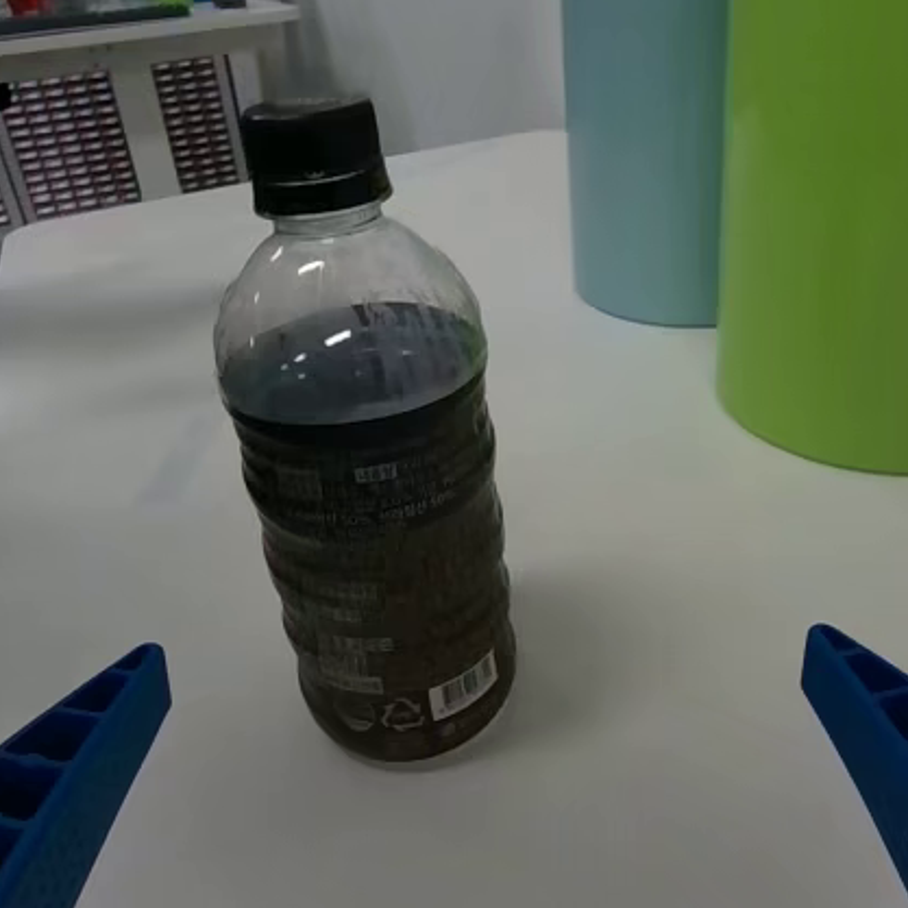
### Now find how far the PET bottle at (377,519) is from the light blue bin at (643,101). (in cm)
32.7 cm

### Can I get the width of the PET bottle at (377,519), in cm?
6.4 cm

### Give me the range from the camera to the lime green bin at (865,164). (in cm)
30.9 cm

